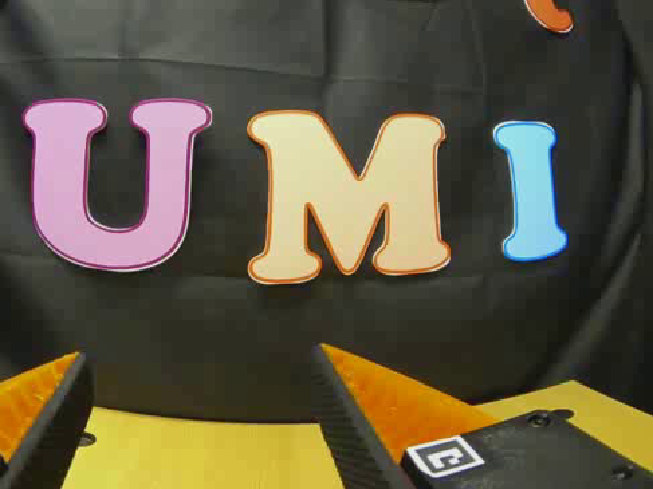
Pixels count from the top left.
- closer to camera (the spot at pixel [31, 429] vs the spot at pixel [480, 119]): spot at pixel [31, 429]
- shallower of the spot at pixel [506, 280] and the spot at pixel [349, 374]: spot at pixel [349, 374]
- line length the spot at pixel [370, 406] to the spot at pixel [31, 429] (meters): 0.10
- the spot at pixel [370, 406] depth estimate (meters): 0.12
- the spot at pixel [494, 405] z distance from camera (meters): 0.81
